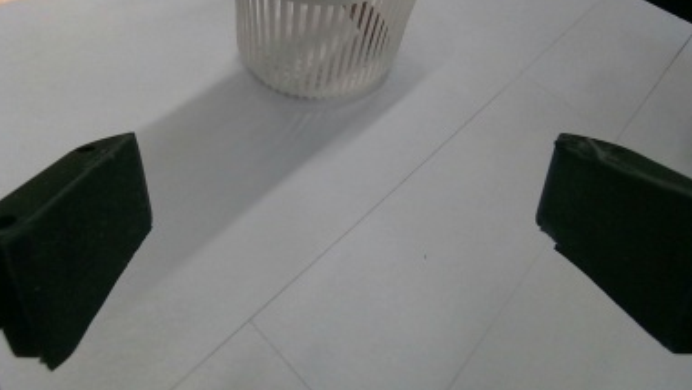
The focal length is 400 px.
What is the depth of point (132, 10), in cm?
30.9
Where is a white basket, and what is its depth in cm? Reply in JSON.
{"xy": [319, 41], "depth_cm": 23.7}
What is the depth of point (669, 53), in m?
0.400
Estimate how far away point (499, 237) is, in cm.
24.9
